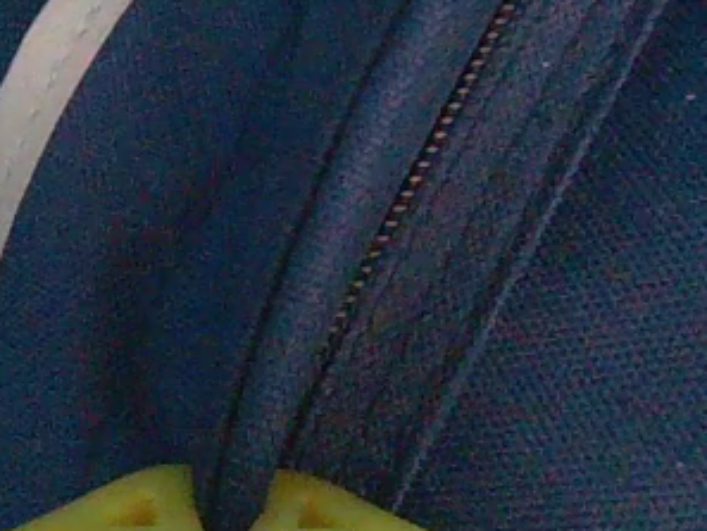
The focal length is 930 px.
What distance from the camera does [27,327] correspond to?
121 mm

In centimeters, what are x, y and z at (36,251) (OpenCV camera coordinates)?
(-4.3, -0.2, 12.2)

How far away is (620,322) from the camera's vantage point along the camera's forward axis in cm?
10.5

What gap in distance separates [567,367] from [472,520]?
19mm

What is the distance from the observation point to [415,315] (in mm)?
95

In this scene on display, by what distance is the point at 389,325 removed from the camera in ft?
0.306

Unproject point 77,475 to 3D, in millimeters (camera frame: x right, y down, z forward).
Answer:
(-36, 27, 118)

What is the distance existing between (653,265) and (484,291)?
2.2 centimetres

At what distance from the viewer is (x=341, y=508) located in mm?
83

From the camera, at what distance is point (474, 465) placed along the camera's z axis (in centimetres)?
10.1

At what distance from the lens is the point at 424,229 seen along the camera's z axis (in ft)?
0.303

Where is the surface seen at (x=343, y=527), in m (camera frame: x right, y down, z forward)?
(-0.001, 0.022, 0.080)

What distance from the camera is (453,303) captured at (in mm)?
97

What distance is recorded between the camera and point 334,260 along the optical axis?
8.6 cm

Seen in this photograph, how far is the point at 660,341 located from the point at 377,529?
0.041m
